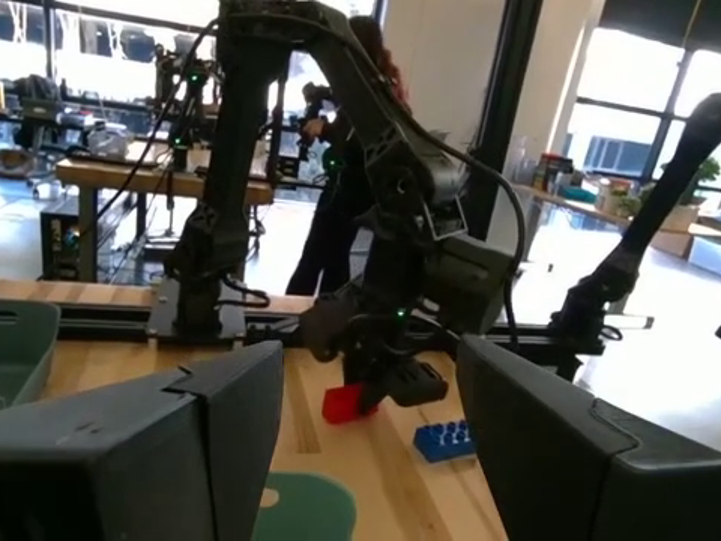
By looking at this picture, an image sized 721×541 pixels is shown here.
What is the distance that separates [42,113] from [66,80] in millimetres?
521

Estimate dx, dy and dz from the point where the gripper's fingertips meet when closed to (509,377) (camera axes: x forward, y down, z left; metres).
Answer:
(-0.026, -0.002, -0.023)

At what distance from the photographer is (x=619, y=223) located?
3.075 meters

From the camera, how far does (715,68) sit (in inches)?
188.16

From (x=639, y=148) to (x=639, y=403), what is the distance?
10.048 ft

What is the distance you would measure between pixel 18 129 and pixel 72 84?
1.651ft

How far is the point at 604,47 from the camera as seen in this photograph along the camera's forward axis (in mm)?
4399

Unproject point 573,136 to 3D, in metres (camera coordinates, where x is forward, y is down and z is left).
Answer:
(4.497, -1.204, -1.890)

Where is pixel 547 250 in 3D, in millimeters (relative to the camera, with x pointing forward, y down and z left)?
(4087, -165, -1515)

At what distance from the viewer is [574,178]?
384.4 centimetres

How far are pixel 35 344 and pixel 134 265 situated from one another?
2.154 metres

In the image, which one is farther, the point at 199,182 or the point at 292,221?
the point at 292,221

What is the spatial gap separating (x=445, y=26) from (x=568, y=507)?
434.9cm

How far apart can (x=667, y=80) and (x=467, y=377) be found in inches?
221.39

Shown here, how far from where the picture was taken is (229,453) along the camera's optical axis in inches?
2.62

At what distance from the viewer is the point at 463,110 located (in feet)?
13.466

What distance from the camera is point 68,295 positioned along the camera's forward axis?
673mm

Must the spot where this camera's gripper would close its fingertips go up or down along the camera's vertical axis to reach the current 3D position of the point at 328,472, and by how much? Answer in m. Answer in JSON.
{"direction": "down", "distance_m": 0.167}

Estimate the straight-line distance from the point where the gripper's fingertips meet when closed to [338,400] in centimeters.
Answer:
43.1

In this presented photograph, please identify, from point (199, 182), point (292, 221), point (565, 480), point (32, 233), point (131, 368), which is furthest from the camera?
point (292, 221)

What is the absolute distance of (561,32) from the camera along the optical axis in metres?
3.964

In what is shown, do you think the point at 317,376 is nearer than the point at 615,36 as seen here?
Yes

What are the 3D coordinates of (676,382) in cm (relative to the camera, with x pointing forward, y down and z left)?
(284.2, 63.0, -176.9)

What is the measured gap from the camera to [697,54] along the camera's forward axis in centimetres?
471.1

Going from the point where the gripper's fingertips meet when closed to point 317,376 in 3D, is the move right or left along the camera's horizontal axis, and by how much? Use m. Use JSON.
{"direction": "left", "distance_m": 0.057}

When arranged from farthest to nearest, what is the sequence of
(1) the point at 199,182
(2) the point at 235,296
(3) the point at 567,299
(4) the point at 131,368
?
(1) the point at 199,182 > (3) the point at 567,299 > (2) the point at 235,296 > (4) the point at 131,368
